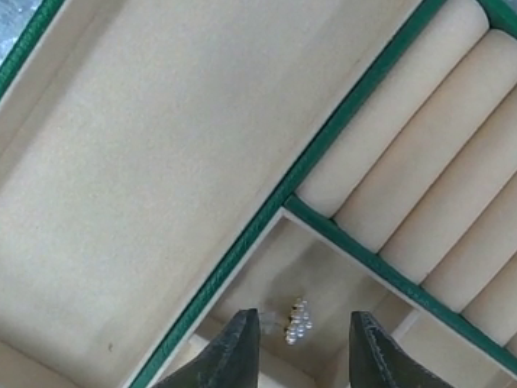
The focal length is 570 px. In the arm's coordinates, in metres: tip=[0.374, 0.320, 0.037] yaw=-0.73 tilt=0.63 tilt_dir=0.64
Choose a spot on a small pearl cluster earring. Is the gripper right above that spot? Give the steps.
Small pearl cluster earring: pixel (297, 320)
Going straight down, the gripper lands at: (297, 304)
Gap right in the image ≈ 0.000 m
Gap up in the image ≈ -0.005 m
Image right, in the arm's axes = (cos(yaw), sin(yaw)) = (cos(-0.73), sin(-0.73)) = (0.745, -0.667)
Image up, in the arm's axes = (-sin(yaw), cos(yaw)) = (0.667, 0.745)
Move = gap right · image right + gap up · image up = 0.000 · (0.745, -0.667) + (-0.005) · (0.667, 0.745) = (-0.003, -0.004) m
Goal = tip + move = (0.374, 0.320) + (-0.003, -0.004) = (0.371, 0.316) m
Length of the move = √((-0.003)² + (-0.004)²) = 0.005 m
Lined up (within 0.02 m)? 0.005 < 0.02, so yes
